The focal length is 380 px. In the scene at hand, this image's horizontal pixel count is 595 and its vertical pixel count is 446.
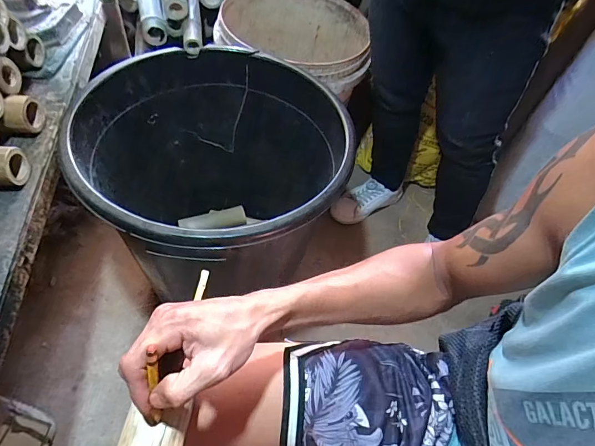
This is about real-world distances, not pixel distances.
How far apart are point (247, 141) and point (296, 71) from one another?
0.236 m

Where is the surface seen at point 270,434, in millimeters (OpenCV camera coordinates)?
(-28, 218, 392)

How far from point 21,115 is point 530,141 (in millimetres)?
1160

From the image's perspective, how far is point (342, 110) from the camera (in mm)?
699

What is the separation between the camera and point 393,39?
2.682 feet

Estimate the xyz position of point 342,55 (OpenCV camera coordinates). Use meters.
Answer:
(0.134, -0.501, 1.140)

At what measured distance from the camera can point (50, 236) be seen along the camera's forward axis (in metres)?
1.043

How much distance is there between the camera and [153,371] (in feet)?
0.980

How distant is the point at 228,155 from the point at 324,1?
507mm

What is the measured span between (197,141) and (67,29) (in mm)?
330

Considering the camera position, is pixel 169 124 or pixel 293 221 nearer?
pixel 293 221

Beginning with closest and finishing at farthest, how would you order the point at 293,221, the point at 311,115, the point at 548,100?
1. the point at 293,221
2. the point at 311,115
3. the point at 548,100

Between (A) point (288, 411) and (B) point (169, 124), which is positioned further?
(B) point (169, 124)

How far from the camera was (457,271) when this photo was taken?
0.386 metres

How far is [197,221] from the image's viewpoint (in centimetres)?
103.5

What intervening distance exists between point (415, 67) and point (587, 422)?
2.636 feet

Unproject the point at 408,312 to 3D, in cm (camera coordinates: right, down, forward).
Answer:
(12.3, 9.9, 42.4)

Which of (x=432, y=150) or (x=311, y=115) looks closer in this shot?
(x=311, y=115)

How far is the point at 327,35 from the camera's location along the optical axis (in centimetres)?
111.8

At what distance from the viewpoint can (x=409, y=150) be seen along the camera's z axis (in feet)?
3.897

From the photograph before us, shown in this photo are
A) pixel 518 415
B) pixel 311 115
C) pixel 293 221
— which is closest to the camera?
pixel 518 415

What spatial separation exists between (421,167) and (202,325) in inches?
42.99

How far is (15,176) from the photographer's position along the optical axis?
0.527 meters
